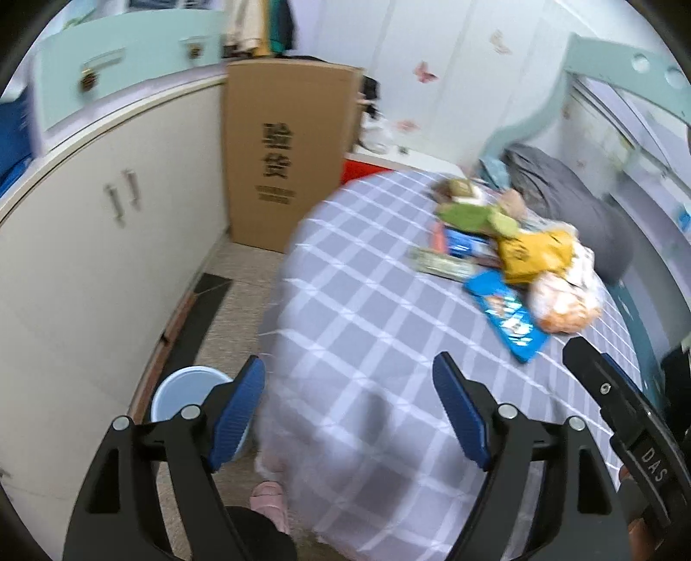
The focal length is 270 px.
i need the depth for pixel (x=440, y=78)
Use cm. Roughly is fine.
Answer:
103 centimeters
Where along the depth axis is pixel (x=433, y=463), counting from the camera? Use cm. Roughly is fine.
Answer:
13 centimeters
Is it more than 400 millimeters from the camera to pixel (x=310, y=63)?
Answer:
yes
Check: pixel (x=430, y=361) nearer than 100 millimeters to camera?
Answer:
no
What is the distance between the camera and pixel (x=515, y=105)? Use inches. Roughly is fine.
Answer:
40 inches
